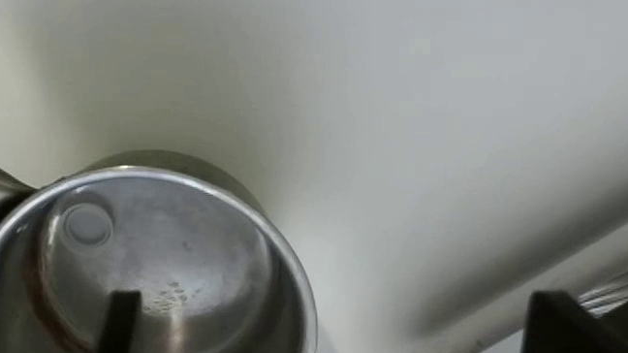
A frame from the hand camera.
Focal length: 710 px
sensor-to-pixel (519,148) distance - 37.2 cm
measured depth of pixel (76,180) - 27.5 cm
lens-to-pixel (295,224) distance - 37.4 cm
pixel (148,265) distance to camera - 36.7 cm
camera-to-pixel (192,143) distance - 35.5 cm
